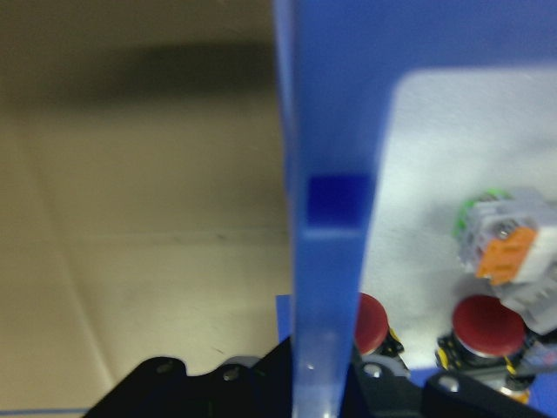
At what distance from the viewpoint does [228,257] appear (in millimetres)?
355

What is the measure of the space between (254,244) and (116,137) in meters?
0.139

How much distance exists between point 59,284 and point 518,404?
14.41 inches

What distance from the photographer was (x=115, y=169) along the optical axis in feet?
1.021

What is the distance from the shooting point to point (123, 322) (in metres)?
0.382

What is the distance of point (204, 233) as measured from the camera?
1.133ft

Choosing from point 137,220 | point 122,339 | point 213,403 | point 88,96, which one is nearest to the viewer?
point 213,403

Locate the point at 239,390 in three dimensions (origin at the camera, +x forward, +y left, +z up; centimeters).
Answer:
(10.4, 1.1, -4.7)

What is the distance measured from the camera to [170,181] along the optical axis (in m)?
0.322

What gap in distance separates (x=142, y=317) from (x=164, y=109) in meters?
0.201

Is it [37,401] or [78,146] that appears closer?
[78,146]

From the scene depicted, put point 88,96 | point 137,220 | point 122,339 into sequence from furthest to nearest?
point 122,339
point 137,220
point 88,96

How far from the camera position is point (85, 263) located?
349 millimetres

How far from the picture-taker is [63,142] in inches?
11.75

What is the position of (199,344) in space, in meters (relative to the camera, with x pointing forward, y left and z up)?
(0.397, 0.081, -0.133)

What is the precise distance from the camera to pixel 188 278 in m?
0.363

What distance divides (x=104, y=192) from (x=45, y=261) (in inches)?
3.58

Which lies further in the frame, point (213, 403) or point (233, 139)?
point (233, 139)

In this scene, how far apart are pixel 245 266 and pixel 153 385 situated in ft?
0.829

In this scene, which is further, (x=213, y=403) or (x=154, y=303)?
(x=154, y=303)

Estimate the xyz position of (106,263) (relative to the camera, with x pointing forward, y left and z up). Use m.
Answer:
(0.350, 0.152, -0.047)

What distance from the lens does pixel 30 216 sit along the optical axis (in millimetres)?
327

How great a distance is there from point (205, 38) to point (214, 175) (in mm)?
102
